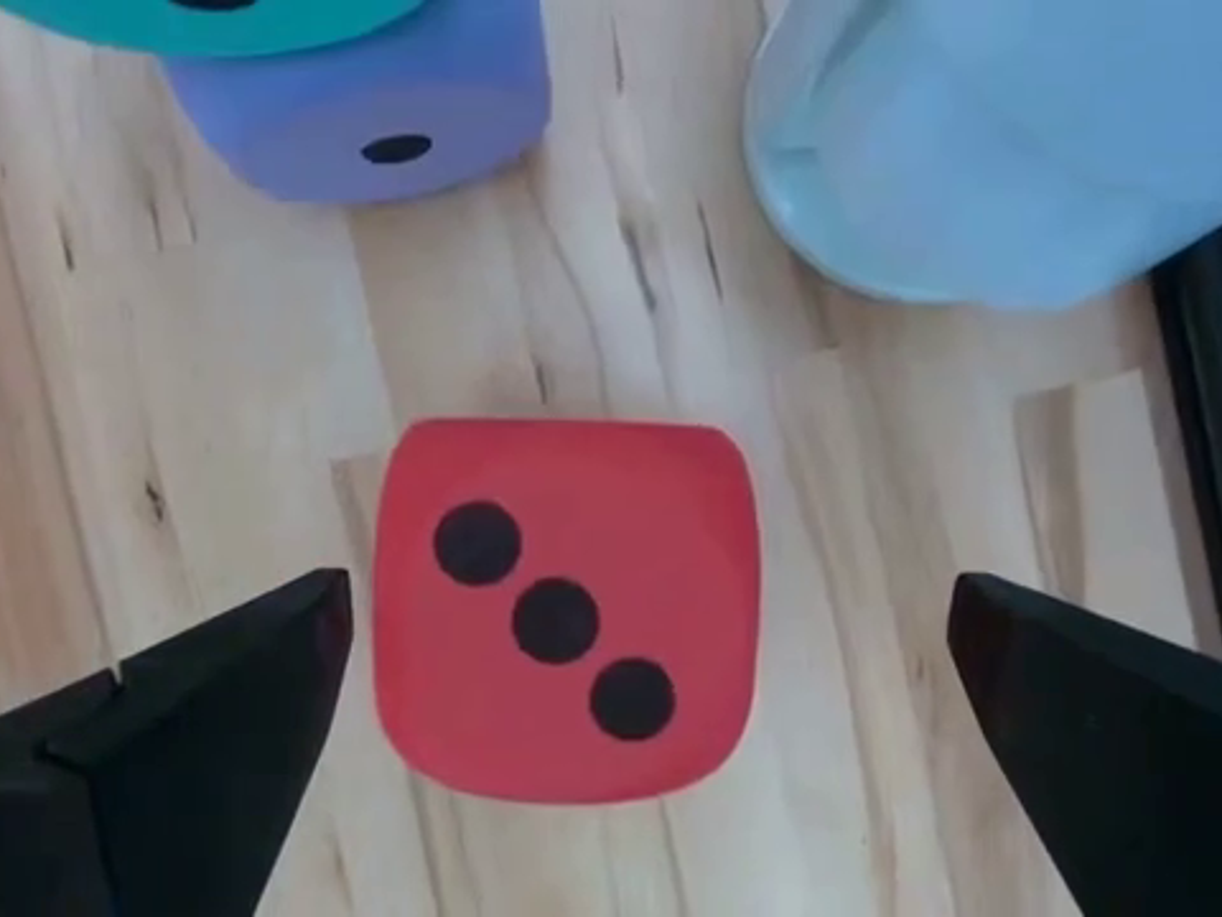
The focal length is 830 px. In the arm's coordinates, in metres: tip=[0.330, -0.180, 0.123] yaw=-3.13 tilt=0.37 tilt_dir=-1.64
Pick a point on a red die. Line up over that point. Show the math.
Red die: pixel (566, 576)
Going straight down, the gripper lands at: (622, 562)
Error right in the picture ≈ -0.011 m
Error up in the picture ≈ -0.003 m
Picture right, in the arm's axes = (cos(yaw), sin(yaw)) = (cos(-3.13), sin(-3.13)) = (-1.000, -0.012)
Picture up, in the arm's axes = (-sin(yaw), cos(yaw)) = (0.012, -1.000)
Move = error right · picture right + error up · picture up = -0.011 · (-1.000, -0.012) + (-0.003) · (0.012, -1.000) = (0.011, 0.003) m
Target = tip + move = (0.330, -0.180) + (0.011, 0.003) = (0.341, -0.177) m
Distance to move = √(0.011² + 0.003²) = 0.011 m
Lined up before the move (within 0.02 m)? 0.011 < 0.02, so yes
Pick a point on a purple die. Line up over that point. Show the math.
Purple die: pixel (367, 118)
Going straight down, the gripper lands at: (622, 562)
Error right in the picture ≈ -0.055 m
Error up in the picture ≈ 0.096 m
Picture right, in the arm's axes = (cos(yaw), sin(yaw)) = (cos(-3.13), sin(-3.13)) = (-1.000, -0.012)
Picture up, in the arm's axes = (-sin(yaw), cos(yaw)) = (0.012, -1.000)
Move = error right · picture right + error up · picture up = -0.055 · (-1.000, -0.012) + 0.096 · (0.012, -1.000) = (0.056, -0.095) m
Target = tip + move = (0.330, -0.180) + (0.056, -0.095) = (0.386, -0.275) m
Distance to move = √(0.056² + (-0.095)²) = 0.110 m
Lined up before the move (within 0.02 m)? 0.110 ≥ 0.02, so no
